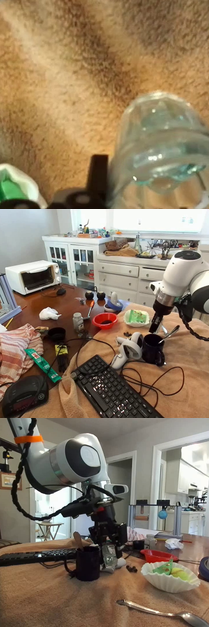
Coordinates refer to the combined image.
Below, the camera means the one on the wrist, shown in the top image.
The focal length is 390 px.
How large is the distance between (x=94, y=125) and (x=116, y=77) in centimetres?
3.7

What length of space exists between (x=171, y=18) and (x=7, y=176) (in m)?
0.13

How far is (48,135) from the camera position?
266 millimetres

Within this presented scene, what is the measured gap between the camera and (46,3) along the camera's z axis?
0.23m

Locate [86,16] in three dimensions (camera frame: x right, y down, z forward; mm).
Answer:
(-11, -50, 226)

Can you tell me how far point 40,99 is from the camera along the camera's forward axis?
25.6 centimetres

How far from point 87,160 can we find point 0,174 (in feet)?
0.20

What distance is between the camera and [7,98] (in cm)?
25.6

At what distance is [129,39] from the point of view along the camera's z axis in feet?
0.75

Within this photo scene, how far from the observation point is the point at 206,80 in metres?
0.23

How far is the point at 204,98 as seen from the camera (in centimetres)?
23.7

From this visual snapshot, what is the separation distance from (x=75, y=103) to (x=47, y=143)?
0.04 m

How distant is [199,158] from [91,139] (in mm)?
129

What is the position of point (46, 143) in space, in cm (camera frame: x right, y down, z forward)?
(-4.1, 2.7, 26.8)

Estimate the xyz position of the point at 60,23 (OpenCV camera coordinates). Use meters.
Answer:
(-0.026, -0.047, 0.230)

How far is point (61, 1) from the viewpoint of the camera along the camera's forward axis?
0.735ft

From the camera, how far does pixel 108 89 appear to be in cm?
24.2

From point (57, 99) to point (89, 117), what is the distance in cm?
2.4
